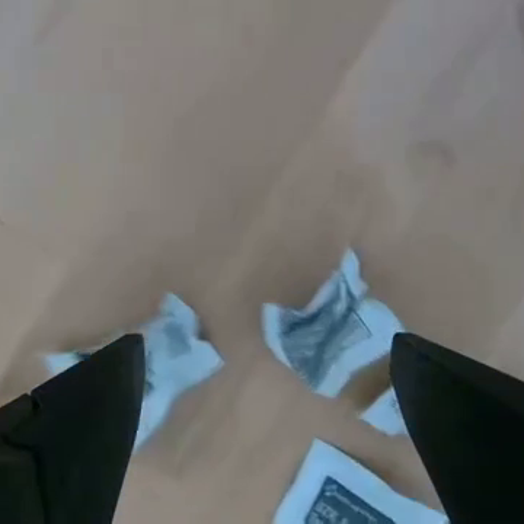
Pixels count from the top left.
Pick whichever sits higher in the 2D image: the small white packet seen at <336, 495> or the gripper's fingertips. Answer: the gripper's fingertips
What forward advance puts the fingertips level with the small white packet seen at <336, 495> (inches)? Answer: 1.3
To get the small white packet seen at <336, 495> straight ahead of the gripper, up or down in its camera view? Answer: down
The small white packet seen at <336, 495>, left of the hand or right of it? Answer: right
